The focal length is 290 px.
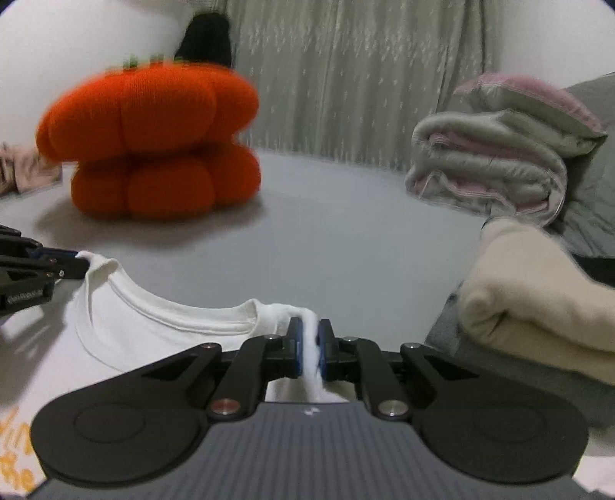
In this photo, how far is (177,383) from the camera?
0.202ft

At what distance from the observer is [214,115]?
0.896ft

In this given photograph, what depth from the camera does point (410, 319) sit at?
0.727 ft

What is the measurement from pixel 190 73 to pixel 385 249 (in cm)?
30.7

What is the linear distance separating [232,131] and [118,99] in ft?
0.491

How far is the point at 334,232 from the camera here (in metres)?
0.378

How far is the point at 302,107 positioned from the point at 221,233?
1842mm

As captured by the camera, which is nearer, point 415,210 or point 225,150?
point 225,150

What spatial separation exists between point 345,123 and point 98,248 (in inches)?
75.13

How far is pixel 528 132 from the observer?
0.537 metres

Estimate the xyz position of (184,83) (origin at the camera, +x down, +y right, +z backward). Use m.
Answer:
(-0.175, -0.128, -0.232)

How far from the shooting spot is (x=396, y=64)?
1629mm

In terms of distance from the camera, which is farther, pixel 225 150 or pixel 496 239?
pixel 225 150

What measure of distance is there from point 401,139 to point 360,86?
47.5 centimetres

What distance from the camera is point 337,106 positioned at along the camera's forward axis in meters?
1.818

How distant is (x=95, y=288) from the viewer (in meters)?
0.157

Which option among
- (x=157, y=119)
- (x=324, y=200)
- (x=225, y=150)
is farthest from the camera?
(x=324, y=200)

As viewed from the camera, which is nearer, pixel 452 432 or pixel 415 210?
pixel 452 432

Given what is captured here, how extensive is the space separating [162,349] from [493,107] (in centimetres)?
99.7

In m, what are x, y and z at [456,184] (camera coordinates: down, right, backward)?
(-0.185, 0.374, -0.652)

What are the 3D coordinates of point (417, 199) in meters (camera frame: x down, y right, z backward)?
(-0.141, 0.263, -0.668)

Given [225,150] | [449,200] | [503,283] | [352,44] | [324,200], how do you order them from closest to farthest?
1. [503,283]
2. [225,150]
3. [324,200]
4. [449,200]
5. [352,44]

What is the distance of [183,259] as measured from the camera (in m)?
0.265
